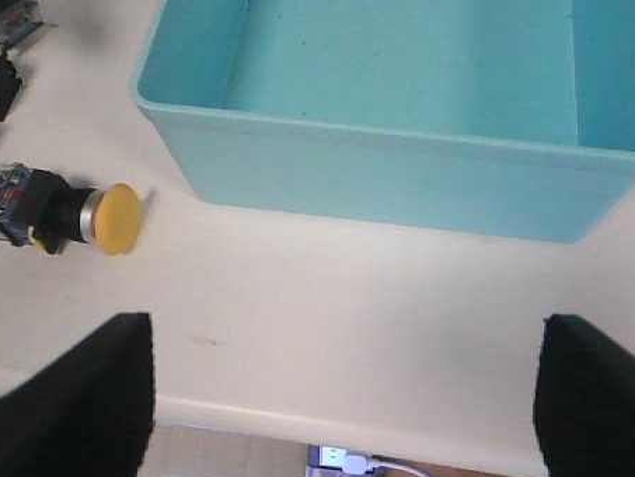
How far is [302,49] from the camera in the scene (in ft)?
1.458

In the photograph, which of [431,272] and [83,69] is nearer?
[431,272]

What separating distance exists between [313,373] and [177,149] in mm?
132

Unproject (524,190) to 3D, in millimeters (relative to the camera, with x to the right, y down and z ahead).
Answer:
(99, -23, 326)

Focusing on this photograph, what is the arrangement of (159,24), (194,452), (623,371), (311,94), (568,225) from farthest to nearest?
(194,452)
(311,94)
(568,225)
(159,24)
(623,371)

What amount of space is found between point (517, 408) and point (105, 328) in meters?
0.282

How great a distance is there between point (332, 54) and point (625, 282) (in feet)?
0.737

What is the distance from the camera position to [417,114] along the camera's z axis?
420mm

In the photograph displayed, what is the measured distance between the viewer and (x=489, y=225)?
1.221ft

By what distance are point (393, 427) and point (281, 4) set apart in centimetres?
28.3

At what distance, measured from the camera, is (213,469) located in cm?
111.6

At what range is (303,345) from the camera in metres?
0.365

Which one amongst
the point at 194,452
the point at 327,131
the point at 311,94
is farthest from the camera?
the point at 194,452

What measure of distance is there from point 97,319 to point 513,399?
0.720ft

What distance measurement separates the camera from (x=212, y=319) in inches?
14.67

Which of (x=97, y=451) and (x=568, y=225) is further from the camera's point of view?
(x=568, y=225)

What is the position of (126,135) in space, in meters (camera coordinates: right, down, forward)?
(-0.116, -0.063, 0.423)

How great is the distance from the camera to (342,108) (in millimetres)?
425

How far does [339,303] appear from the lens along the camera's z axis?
37.4 centimetres

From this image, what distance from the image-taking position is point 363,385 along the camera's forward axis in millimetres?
355

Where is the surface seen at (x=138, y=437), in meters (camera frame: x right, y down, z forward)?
(-0.028, 0.031, 0.112)

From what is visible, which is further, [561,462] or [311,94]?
[311,94]

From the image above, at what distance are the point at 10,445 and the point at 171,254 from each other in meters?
0.316
